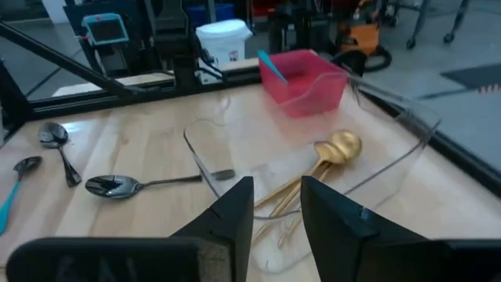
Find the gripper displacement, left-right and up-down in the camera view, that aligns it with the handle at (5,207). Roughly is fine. Left by 342 millimetres / down by 146 millimetres.
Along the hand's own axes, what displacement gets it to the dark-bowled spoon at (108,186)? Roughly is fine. Left by 203 millimetres / down by 119 millimetres / forward by 199 millimetres.
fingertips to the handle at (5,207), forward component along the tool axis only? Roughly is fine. 189 millimetres.
